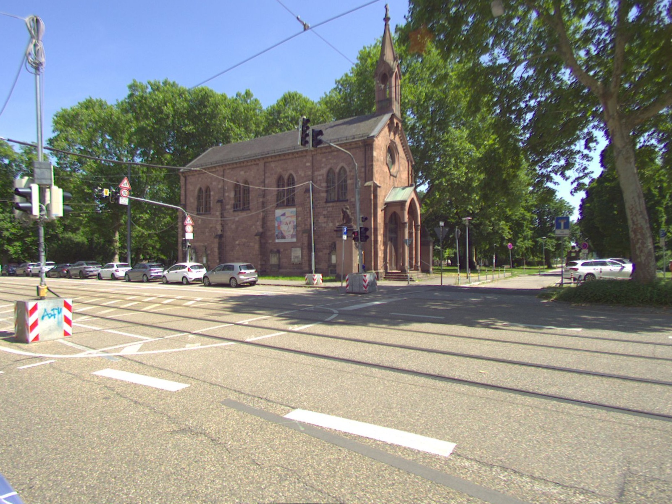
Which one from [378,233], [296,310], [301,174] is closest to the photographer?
[296,310]

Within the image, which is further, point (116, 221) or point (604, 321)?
point (116, 221)

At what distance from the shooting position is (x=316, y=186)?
31285 mm

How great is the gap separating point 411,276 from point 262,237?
12.0 metres

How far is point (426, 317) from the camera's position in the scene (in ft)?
35.7

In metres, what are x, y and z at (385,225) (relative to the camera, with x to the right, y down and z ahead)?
(3.57, -1.89, 31.06)

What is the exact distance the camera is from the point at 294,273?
32050 mm

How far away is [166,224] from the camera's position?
71348mm

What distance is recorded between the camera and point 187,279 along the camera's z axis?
27836 mm

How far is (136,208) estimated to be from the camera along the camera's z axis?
5428cm

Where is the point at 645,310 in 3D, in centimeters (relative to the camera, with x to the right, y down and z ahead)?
(950, 174, 1363)

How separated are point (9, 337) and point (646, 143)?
81.0ft

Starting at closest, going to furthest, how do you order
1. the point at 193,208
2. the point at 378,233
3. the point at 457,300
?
the point at 457,300 < the point at 378,233 < the point at 193,208

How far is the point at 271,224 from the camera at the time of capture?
33.2 meters

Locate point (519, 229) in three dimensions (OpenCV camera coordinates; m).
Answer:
(23.59, -2.89, 55.98)

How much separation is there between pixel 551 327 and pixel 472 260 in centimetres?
6192

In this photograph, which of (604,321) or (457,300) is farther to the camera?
(457,300)

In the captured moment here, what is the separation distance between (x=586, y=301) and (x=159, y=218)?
54.4 m

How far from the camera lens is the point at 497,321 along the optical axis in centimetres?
1022

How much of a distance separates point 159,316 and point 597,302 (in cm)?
1418

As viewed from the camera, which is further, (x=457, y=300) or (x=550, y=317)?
(x=457, y=300)

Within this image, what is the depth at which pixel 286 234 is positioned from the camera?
107 ft

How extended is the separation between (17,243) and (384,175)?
193ft
